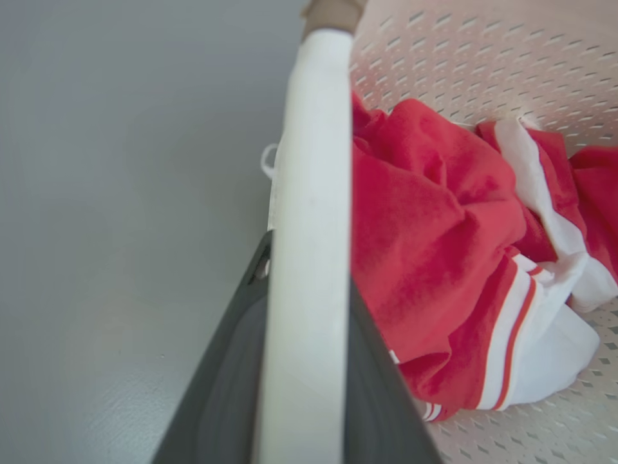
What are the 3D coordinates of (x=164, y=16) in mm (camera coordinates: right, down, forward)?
(-80, -121, 164)

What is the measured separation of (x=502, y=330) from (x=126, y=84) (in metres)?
0.224

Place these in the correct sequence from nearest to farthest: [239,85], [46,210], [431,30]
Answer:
[431,30] < [46,210] < [239,85]

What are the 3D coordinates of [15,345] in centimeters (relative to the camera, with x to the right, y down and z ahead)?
(-15.1, 5.9, 14.8)

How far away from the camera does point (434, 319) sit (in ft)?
0.385

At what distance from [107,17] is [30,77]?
5.1 centimetres

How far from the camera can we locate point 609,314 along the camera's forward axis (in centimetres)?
20.6

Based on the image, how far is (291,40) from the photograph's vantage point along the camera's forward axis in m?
0.193

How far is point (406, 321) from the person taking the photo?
113 mm

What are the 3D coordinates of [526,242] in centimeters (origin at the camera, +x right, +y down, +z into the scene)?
(11.1, 0.5, 16.6)

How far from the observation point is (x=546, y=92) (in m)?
0.170

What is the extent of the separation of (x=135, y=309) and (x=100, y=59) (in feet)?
0.447

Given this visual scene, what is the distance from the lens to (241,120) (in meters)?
0.183

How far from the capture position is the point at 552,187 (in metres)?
0.175

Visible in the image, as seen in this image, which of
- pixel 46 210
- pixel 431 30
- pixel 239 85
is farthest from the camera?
pixel 239 85

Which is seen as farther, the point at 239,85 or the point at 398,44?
the point at 239,85

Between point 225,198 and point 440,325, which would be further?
point 225,198

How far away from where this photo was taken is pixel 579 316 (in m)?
0.205

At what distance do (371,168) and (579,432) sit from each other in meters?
0.206

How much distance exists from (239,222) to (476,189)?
4.82 inches

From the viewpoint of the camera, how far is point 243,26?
18.0 cm

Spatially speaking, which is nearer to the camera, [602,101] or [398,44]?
[398,44]

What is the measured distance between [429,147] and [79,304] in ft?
0.603
